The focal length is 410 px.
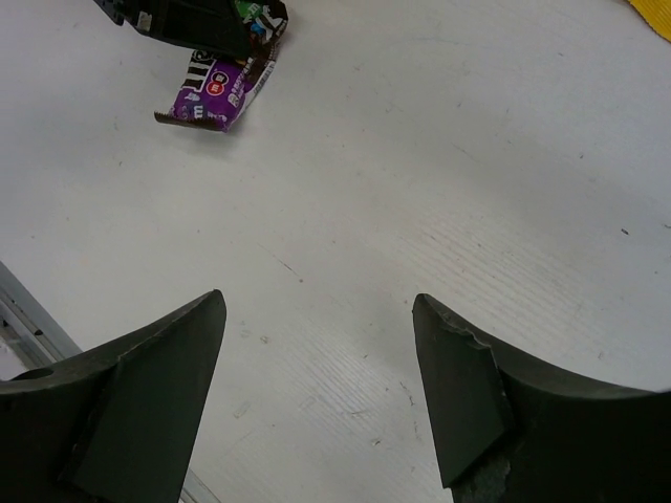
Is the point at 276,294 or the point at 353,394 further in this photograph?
the point at 276,294

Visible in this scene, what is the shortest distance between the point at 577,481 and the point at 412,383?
0.209 m

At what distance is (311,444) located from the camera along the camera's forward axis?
268 millimetres

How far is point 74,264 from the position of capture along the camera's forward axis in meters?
0.333

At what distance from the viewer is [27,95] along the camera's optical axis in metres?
0.368

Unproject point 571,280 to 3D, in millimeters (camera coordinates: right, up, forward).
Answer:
(141, -13, 243)

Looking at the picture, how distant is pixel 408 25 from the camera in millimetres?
287

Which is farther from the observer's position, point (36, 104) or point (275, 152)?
point (36, 104)

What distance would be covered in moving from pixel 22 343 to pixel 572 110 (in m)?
0.452

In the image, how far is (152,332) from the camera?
0.102m

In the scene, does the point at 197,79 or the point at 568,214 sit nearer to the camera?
the point at 568,214

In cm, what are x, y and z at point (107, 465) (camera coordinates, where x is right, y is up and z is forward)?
(-4.2, -3.8, 7.4)

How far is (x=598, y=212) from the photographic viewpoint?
0.799ft

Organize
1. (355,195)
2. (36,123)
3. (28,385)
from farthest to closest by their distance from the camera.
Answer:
(36,123) > (355,195) > (28,385)

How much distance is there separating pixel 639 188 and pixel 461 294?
0.395ft

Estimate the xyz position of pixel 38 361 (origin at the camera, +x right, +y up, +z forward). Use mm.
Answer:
(-244, -85, 333)

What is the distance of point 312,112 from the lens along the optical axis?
297 millimetres

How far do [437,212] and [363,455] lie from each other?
0.534 feet

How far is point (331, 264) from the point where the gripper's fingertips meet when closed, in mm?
131

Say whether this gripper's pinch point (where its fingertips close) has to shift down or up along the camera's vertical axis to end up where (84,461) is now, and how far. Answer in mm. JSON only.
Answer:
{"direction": "down", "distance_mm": 17}

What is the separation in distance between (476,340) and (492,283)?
0.549 ft

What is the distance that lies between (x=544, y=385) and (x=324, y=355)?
0.212 metres

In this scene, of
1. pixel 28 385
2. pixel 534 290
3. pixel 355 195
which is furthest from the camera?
pixel 355 195

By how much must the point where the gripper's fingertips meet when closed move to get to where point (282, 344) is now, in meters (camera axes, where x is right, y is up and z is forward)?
(-0.030, -0.043, 0.132)

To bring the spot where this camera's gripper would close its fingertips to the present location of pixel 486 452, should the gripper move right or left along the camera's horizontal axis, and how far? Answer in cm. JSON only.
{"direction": "right", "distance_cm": 3.6}

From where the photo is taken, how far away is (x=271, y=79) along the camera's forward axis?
12.14 inches

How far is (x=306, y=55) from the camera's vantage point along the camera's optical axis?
304 millimetres
